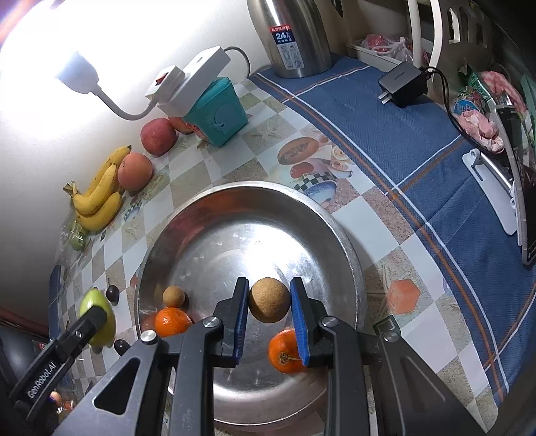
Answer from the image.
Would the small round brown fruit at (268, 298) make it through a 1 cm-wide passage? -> no
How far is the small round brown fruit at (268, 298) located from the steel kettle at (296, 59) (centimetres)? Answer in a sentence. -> The distance from the small round brown fruit at (268, 298) to the steel kettle at (296, 59) is 39.0 cm.
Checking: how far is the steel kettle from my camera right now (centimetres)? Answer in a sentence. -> The distance from the camera to the steel kettle is 27.6 cm.
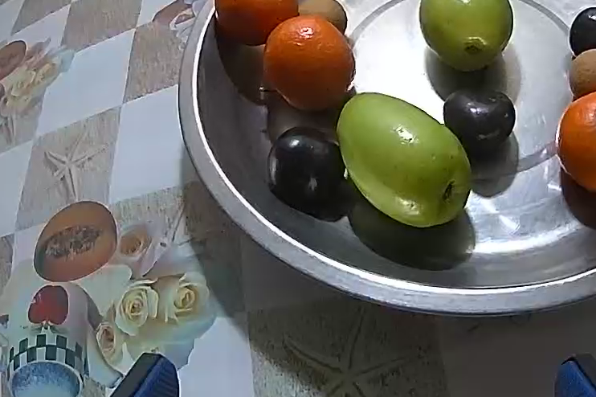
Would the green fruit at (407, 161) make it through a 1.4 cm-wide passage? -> no
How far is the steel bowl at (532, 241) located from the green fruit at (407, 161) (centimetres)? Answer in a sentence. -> The distance from the steel bowl at (532, 241) to the green fruit at (407, 161) is 5.5 cm.
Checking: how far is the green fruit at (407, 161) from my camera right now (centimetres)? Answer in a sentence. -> The distance from the camera to the green fruit at (407, 161) is 15.6 cm.
